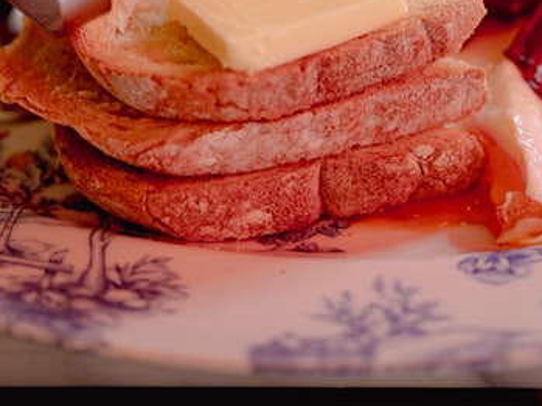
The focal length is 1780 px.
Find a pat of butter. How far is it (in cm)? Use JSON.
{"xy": [284, 3], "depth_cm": 35.8}
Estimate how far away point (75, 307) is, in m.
0.33
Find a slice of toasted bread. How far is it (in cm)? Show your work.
Position in the image: (236, 140)
Endpoints: (3, 98), (483, 103)
Span in the image = sqrt((483 - 3)^2 + (103 - 98)^2) = 480 px
Real span ≈ 9.9 cm
Depth = focal length * real span / span in the image = 1780 * 9.9 / 480 = 36.7 cm
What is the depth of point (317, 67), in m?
0.36
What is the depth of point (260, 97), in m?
0.35
